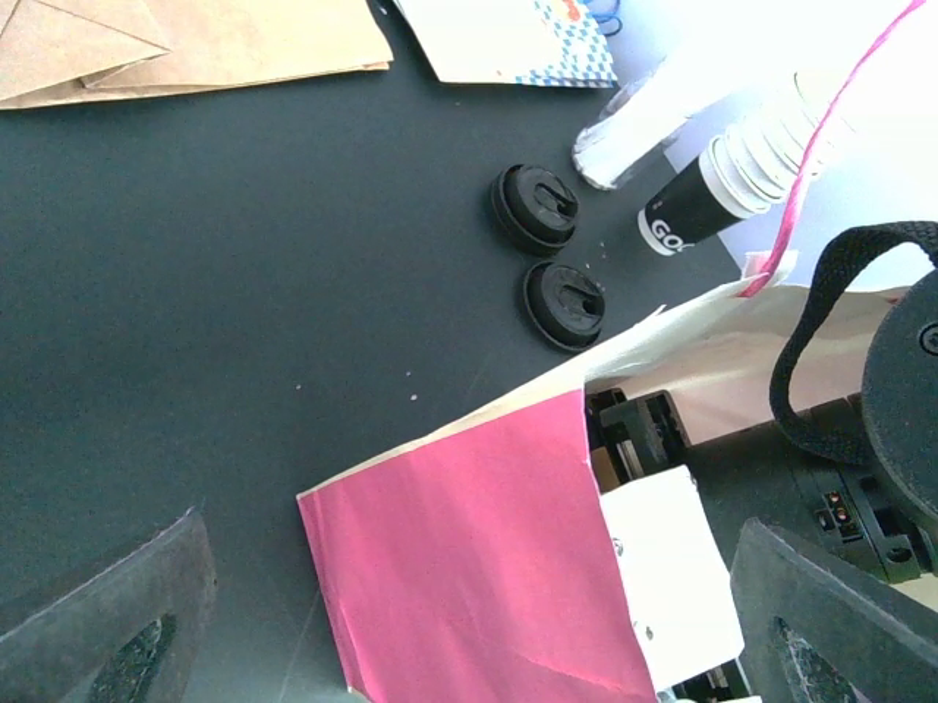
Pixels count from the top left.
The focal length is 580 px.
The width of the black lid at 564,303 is 8.2 centimetres.
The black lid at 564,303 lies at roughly 49.2 centimetres from the camera.
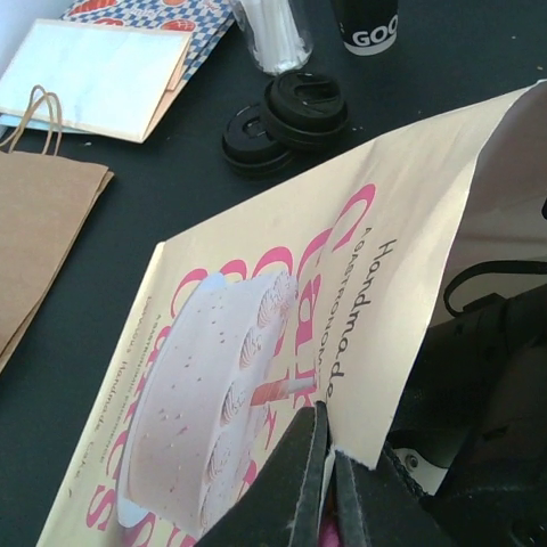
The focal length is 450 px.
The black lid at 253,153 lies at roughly 43.2 centimetres from the camera.
